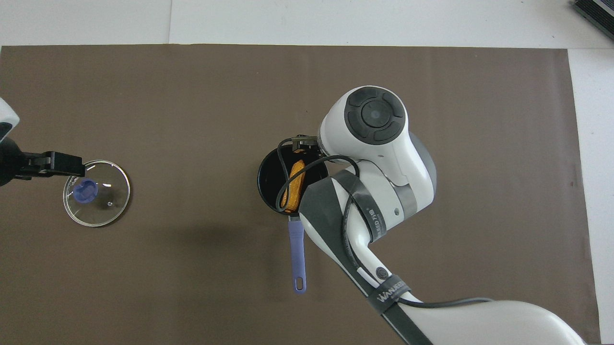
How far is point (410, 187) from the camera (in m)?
0.40
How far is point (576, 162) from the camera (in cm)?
89.2
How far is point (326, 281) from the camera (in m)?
0.85
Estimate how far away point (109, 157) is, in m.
0.88
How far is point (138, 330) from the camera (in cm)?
80.9
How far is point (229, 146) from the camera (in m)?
0.89
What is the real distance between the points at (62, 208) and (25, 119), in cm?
27.5
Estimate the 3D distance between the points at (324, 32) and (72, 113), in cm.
73.2
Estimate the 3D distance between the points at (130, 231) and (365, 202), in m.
0.70
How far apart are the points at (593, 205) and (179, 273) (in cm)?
110.7
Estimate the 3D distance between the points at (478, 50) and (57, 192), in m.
1.21
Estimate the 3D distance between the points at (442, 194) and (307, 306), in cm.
46.2
